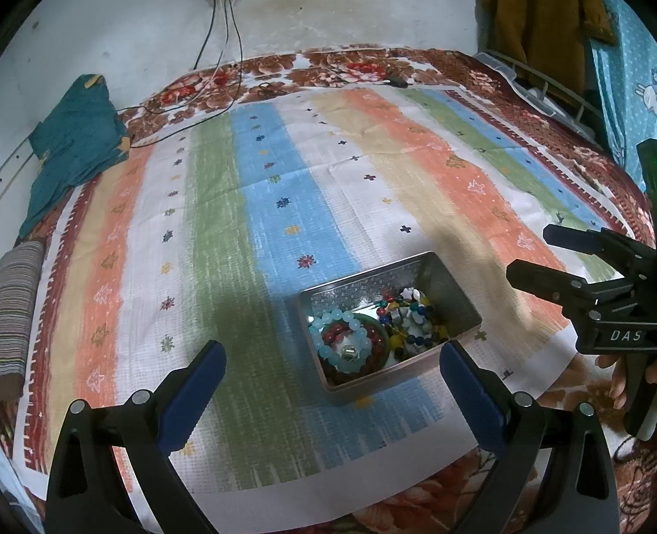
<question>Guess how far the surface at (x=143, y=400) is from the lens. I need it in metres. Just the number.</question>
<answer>0.062</answer>
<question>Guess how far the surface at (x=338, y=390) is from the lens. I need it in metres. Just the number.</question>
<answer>0.173</answer>
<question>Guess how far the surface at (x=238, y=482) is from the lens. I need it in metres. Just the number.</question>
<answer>0.169</answer>
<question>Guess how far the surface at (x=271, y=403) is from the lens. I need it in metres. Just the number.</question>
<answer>0.220</answer>
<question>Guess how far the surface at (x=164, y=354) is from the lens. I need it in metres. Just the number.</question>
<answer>0.245</answer>
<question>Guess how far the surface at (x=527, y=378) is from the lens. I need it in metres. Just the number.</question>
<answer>0.199</answer>
